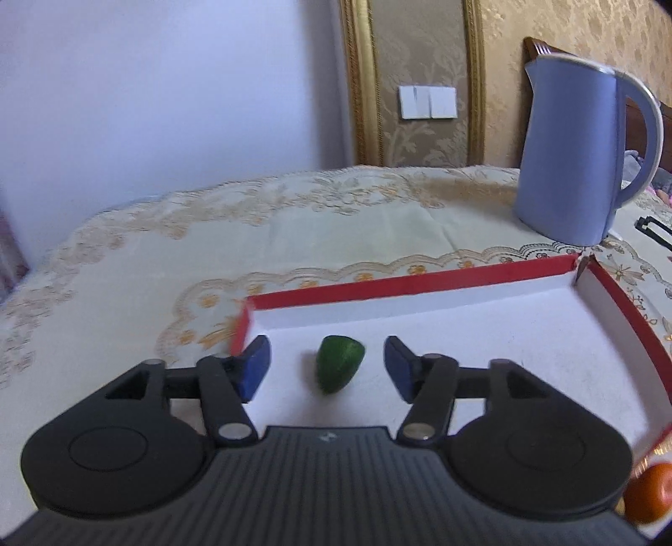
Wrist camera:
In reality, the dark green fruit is 27 millimeters wide.
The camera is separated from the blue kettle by 287 millimeters.
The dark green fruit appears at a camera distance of 195 millimeters.
